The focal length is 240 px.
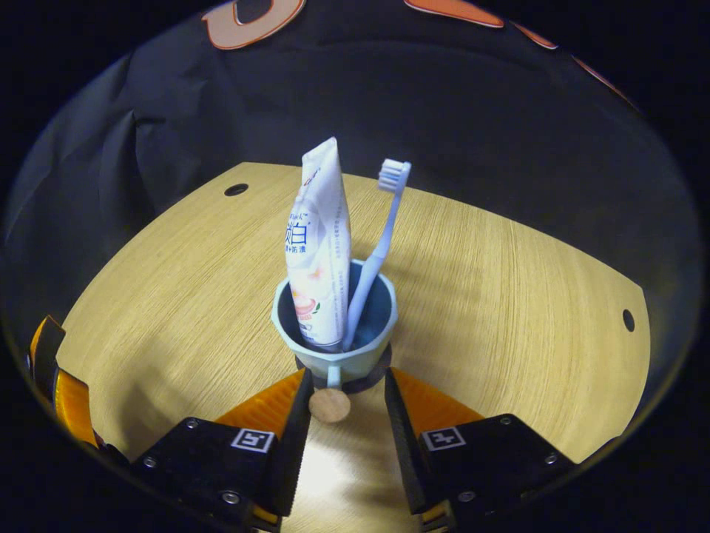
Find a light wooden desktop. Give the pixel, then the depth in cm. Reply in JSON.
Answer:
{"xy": [181, 297], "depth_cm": 24.5}

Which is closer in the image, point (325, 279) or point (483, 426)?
point (483, 426)

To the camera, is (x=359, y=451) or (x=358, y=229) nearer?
(x=359, y=451)

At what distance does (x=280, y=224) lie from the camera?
34.2 cm

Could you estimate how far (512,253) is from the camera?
0.289 meters

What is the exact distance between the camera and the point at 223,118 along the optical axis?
38.0cm

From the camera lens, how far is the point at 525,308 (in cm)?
22.7

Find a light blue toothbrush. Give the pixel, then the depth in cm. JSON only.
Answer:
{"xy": [375, 263], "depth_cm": 14.7}

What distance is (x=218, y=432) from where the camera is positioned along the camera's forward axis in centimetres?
5.6

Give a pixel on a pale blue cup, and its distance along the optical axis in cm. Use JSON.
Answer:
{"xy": [353, 366], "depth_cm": 13.0}

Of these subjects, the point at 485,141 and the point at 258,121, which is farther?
the point at 258,121

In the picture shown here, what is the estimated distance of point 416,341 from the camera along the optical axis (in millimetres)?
211

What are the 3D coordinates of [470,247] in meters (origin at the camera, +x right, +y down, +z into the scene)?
(0.159, -0.030, 0.300)

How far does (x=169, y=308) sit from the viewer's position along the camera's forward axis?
0.761 feet

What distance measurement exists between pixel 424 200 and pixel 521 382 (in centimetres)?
33.9

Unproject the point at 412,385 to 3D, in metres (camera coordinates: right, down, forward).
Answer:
(0.033, 0.075, 0.115)

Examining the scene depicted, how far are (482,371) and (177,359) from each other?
315mm

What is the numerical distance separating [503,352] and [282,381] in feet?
0.682

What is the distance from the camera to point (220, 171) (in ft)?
1.904

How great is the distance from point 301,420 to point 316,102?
0.442 meters

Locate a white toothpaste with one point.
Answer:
(317, 244)
